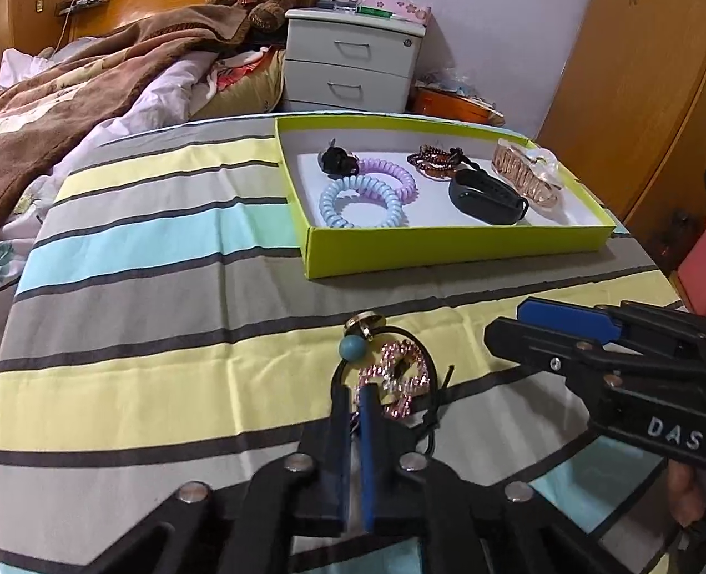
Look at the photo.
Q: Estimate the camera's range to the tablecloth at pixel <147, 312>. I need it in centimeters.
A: 15.1
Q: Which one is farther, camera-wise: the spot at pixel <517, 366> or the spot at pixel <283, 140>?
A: spot at pixel <283, 140>
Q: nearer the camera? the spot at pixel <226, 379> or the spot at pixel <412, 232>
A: spot at pixel <226, 379>
